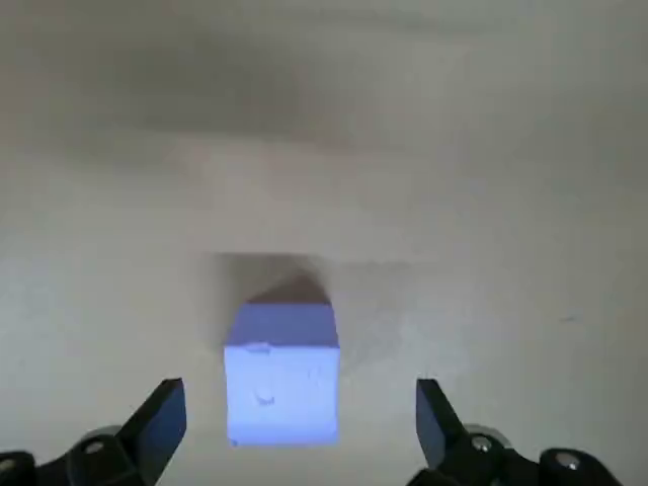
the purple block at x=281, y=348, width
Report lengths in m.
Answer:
0.057 meters.
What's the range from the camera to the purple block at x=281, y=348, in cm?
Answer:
19.7 centimeters.
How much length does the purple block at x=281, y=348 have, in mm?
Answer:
80 millimeters.
